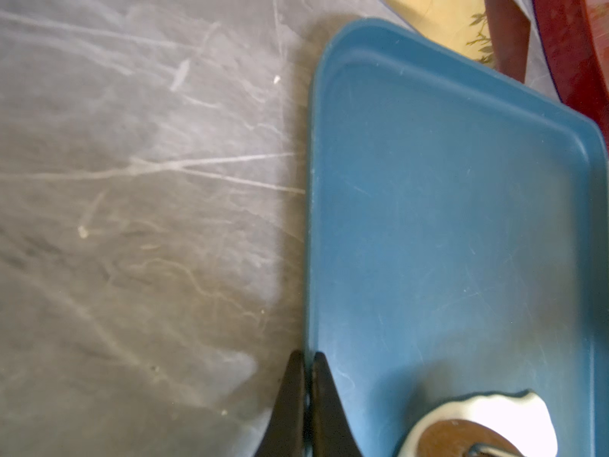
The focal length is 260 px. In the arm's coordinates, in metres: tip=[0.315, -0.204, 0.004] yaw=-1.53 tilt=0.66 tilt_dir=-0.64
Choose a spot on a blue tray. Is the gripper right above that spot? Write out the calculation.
Blue tray: at (459, 286)
Spot straight below the gripper: (300, 362)
Gap right in the picture ≈ 0.092 m
Gap up in the picture ≈ 0.019 m
Picture right, in the arm's axes = (cos(yaw), sin(yaw)) = (cos(-1.53), sin(-1.53)) = (0.041, -0.999)
Picture up, in the arm's axes = (-sin(yaw), cos(yaw)) = (0.999, 0.041)
Move = gap right * picture right + gap up * picture up = 0.092 * (0.041, -0.999) + 0.019 * (0.999, 0.041) = (0.023, -0.091) m
New position = tip + move = (0.315, -0.204) + (0.023, -0.091) = (0.338, -0.295) m
Length of the move = sqrt(0.023^2 + (-0.091)^2) = 0.094 m
Lined up (within 0.02 m)? 0.094 >= 0.02, so no
